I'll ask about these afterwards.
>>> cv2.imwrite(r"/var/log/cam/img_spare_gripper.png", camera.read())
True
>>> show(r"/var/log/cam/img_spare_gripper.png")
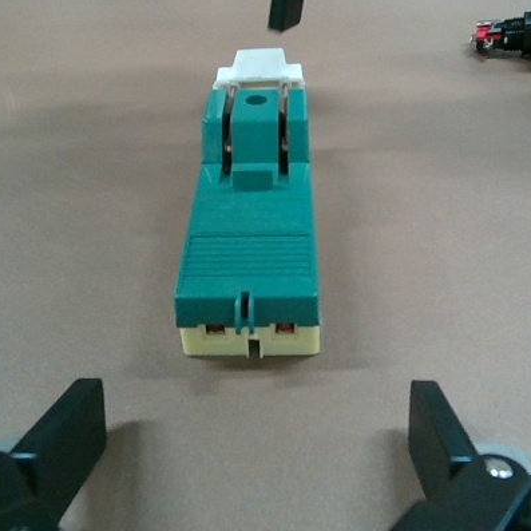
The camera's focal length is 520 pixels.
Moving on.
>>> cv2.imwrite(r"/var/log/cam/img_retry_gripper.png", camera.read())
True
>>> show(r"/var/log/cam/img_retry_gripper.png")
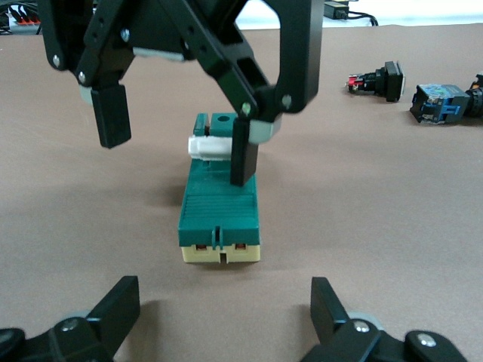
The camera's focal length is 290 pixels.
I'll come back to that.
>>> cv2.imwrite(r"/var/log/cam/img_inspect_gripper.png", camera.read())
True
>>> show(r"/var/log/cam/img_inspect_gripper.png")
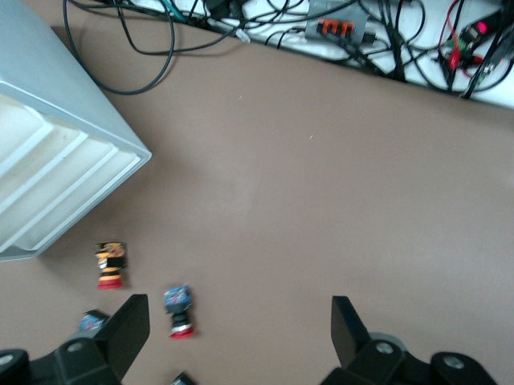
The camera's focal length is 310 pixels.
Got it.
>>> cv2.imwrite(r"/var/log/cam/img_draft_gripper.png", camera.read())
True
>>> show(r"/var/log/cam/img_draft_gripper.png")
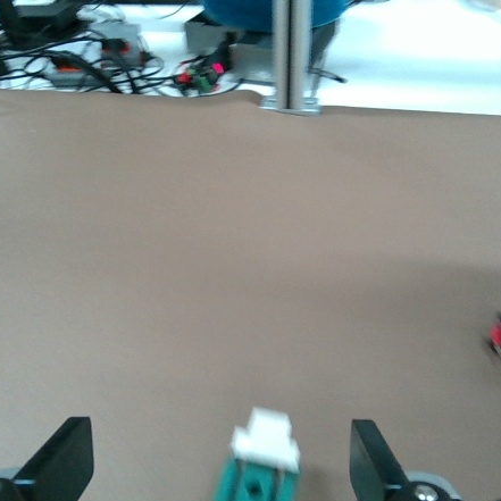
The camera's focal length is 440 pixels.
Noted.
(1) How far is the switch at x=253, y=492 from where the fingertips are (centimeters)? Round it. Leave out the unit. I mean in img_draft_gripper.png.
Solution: 9
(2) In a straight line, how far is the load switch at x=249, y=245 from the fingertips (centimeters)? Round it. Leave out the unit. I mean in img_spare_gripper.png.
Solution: 5
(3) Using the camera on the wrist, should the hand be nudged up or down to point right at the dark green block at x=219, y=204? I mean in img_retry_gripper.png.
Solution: up
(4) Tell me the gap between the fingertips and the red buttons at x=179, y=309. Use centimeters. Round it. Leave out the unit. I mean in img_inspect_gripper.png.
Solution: 36
